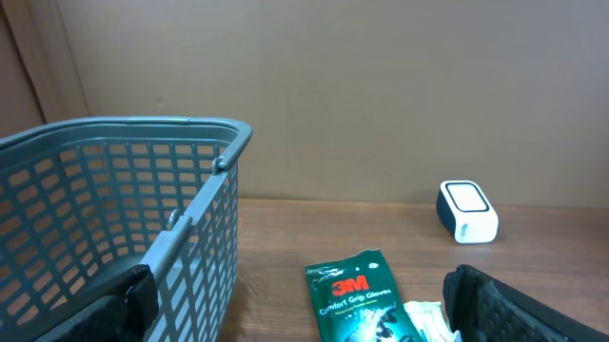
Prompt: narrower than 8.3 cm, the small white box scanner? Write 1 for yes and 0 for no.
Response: 0

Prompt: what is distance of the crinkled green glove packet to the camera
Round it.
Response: 45 cm

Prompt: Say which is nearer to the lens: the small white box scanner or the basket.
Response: the basket

